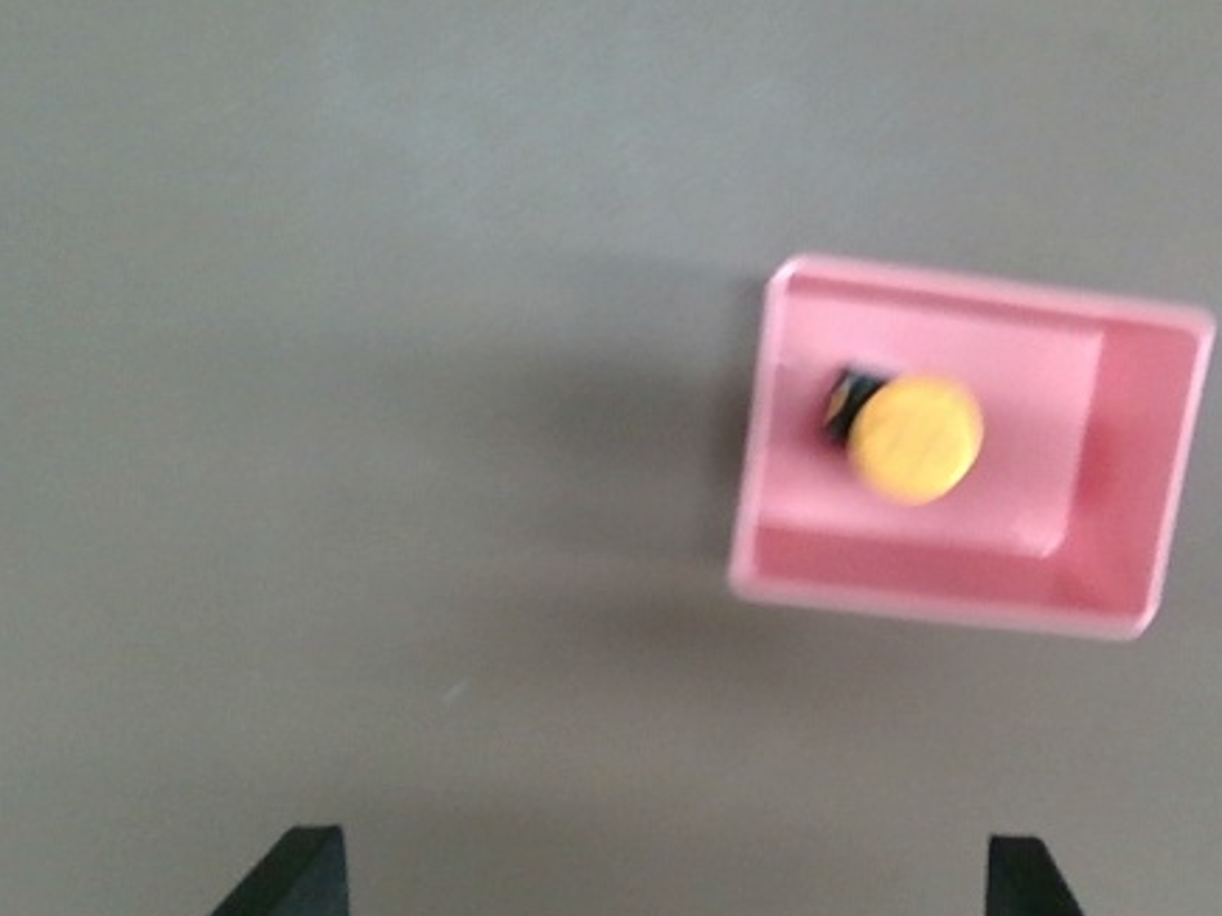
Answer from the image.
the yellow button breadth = 0.04 meters.
